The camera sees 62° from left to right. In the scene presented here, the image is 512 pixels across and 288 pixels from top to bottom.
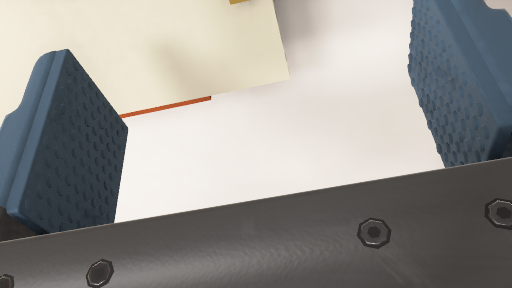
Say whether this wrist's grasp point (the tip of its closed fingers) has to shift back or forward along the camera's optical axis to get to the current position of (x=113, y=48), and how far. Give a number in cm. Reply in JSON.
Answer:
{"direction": "forward", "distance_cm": 3.5}

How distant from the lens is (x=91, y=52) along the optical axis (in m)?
0.165

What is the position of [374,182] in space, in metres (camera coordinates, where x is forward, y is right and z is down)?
(0.067, 0.019, 0.006)

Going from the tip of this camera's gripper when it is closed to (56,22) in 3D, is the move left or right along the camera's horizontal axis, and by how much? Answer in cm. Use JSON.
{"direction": "left", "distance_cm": 6.9}

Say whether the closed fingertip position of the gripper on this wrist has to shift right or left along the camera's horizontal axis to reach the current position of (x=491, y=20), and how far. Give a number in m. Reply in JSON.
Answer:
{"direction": "right", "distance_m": 0.052}

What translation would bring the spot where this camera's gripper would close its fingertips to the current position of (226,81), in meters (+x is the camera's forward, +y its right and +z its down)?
(0.053, -0.010, -0.001)

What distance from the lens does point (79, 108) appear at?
120mm

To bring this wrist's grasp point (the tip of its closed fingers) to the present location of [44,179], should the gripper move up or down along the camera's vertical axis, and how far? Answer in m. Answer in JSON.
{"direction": "down", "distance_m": 0.033}

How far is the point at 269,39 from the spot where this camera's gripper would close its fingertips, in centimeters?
4.0

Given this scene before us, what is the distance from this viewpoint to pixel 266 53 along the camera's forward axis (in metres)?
0.171

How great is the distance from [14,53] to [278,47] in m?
0.101

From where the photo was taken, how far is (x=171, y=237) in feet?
0.228

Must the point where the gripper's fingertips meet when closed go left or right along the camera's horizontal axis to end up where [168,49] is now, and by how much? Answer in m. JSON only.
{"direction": "left", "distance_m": 0.032}

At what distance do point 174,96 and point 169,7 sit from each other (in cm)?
4.5

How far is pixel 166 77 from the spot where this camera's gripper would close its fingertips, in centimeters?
6.0

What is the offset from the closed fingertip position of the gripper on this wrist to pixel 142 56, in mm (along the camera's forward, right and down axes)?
(39, -42, -9)

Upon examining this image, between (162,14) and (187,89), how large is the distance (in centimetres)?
3.9

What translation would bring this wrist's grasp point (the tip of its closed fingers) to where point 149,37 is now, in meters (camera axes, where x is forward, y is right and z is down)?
(0.032, -0.038, -0.015)

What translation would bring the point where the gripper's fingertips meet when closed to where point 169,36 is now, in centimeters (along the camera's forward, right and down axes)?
(3.2, -3.0, -1.5)

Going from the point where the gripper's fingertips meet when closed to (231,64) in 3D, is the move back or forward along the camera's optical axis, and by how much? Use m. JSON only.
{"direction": "forward", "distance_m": 0.046}
